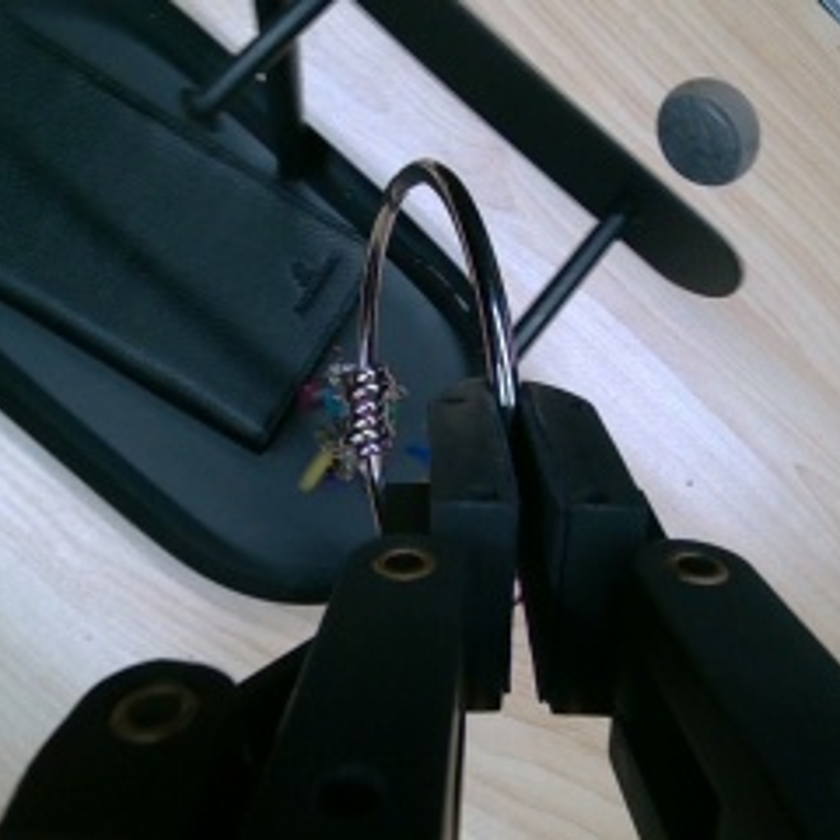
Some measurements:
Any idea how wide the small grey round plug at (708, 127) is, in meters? 0.047
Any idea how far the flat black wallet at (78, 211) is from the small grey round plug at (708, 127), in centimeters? 27.3
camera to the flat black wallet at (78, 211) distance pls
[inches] 12.0
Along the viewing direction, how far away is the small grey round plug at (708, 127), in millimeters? 343
